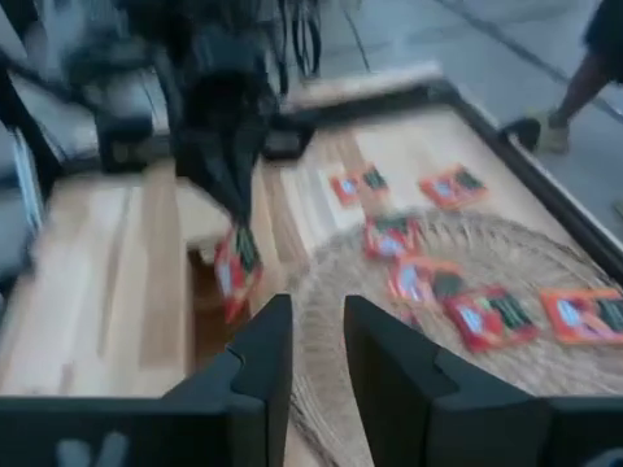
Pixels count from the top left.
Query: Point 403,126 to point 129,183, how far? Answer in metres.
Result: 0.481m
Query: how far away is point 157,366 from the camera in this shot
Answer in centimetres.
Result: 45.2cm
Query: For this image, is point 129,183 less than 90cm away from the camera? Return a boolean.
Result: true
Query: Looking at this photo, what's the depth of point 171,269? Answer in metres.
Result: 0.552m
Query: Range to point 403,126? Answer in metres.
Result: 0.743m
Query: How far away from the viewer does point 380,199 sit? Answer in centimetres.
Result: 61.4cm
